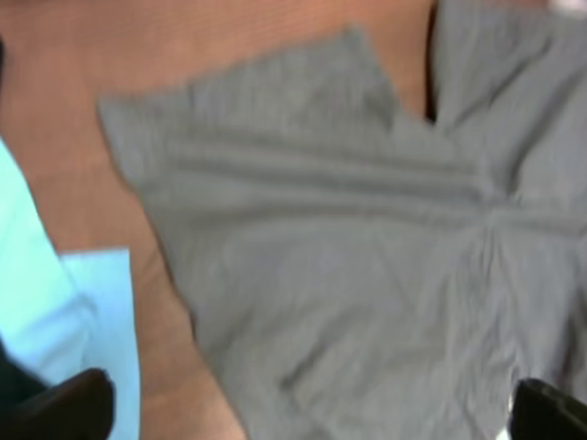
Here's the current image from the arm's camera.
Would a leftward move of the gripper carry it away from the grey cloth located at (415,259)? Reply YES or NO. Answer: YES
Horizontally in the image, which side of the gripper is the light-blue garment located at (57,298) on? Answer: Left
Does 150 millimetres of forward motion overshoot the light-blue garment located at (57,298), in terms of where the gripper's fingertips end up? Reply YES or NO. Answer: NO
